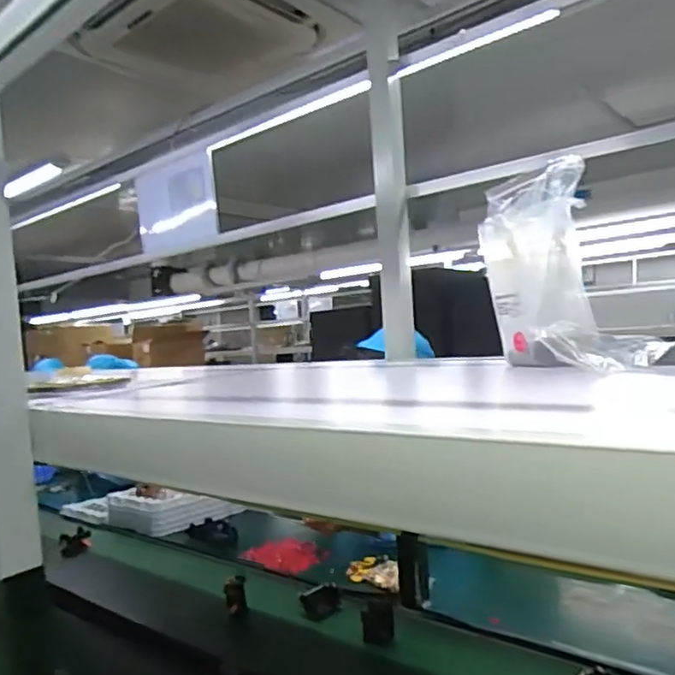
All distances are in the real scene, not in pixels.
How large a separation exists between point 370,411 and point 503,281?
0.424 meters

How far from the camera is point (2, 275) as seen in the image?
54.7 cm

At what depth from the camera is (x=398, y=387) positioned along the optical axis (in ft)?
3.669

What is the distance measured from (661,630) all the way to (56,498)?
6.530ft

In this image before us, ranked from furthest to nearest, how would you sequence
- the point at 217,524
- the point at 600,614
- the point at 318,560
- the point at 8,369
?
1. the point at 217,524
2. the point at 318,560
3. the point at 600,614
4. the point at 8,369

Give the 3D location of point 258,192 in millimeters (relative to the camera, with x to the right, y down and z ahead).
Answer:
(-192, -353, 1519)

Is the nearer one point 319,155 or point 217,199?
point 217,199

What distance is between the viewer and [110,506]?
1.713 m

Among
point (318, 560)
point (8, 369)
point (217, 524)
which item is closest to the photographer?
point (8, 369)

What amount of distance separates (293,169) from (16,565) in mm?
1207

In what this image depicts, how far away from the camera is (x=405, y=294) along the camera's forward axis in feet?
3.591

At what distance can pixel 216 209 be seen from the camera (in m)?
1.421

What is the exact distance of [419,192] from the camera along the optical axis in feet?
3.802

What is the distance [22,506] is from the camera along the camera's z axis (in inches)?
21.69

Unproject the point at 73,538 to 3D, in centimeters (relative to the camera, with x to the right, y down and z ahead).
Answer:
(-69.1, 52.5, 157.6)

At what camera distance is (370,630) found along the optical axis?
1021 millimetres

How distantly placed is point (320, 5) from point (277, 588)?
2001mm

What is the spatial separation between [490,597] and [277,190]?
105.9 centimetres

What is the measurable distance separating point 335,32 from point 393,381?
1.716 metres

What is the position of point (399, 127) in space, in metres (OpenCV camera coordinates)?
(0.106, -0.361, 1.088)

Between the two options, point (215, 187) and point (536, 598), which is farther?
point (215, 187)

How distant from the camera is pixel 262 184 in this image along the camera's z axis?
4.977 feet

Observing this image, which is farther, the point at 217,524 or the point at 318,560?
the point at 217,524
